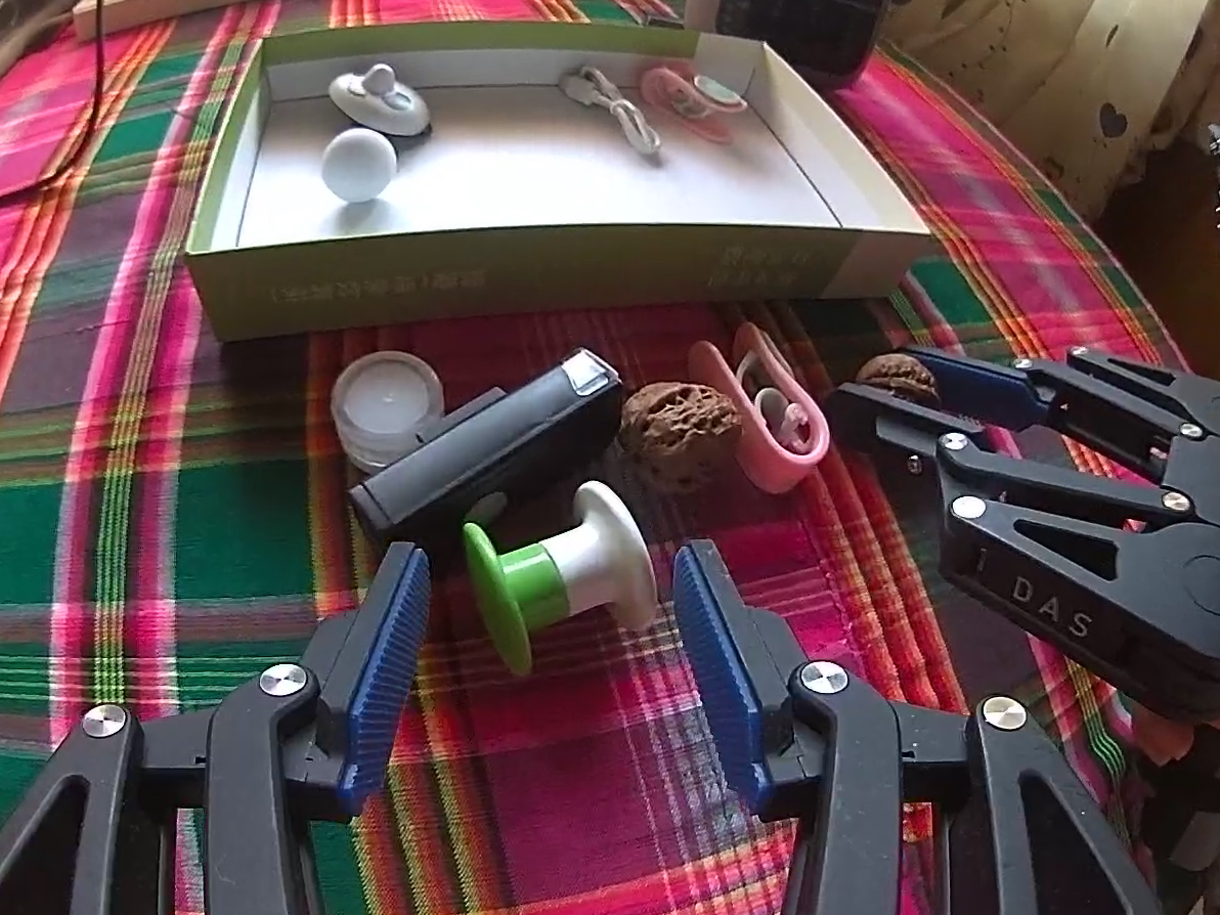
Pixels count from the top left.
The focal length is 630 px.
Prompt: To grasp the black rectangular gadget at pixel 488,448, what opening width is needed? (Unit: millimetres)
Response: 23 mm

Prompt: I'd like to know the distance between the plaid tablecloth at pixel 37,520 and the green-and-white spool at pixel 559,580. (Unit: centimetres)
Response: 14.3 cm

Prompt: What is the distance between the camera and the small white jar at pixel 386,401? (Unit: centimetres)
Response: 14.4 cm

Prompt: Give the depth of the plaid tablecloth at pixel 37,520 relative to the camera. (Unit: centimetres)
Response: 12.8 cm

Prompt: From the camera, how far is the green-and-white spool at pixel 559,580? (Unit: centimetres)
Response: 11.7 cm

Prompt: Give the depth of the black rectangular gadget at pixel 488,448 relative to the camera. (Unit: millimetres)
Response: 130 mm

